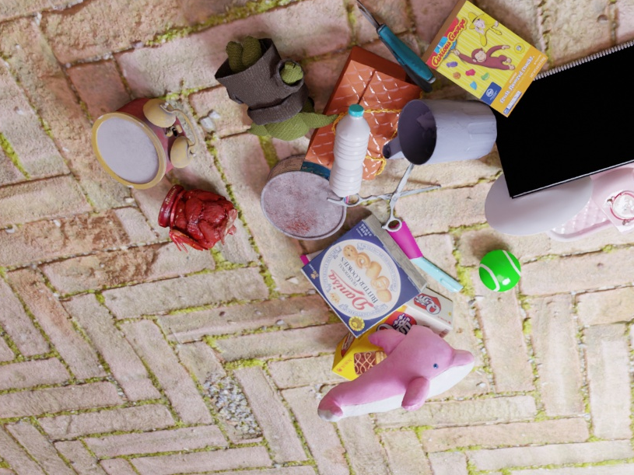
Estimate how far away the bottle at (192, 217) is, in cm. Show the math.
Edge pixels: (158, 217), (237, 217)
Real span ≈ 12.2 cm
Span in pixels = 237 - 158 = 79 px
Focal length ≈ 710 px
Depth = focal length · real span / span in pixels = 710 · 12.2 / 79 = 109.6 cm
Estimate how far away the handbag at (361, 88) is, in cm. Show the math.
Edge pixels: (381, 56), (329, 169)
Real span ≈ 17.0 cm
Span in pixels = √((381 - 329)² + (169 - 56)²) = 124 px
Depth = focal length · real span / span in pixels = 710 · 17.0 / 124 = 97.3 cm
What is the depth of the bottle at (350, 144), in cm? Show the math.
Edge pixels: (357, 103), (340, 197)
Real span ≈ 12.6 cm
Span in pixels = √((357 - 340)² + (197 - 103)²) = 96 px
Depth = focal length · real span / span in pixels = 710 · 12.6 / 96 = 93.2 cm
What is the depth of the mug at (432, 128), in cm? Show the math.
Edge pixels: (383, 146), (494, 146)
Real span ≈ 14.7 cm
Span in pixels = 494 - 383 = 111 px
Depth = focal length · real span / span in pixels = 710 · 14.7 / 111 = 94.0 cm
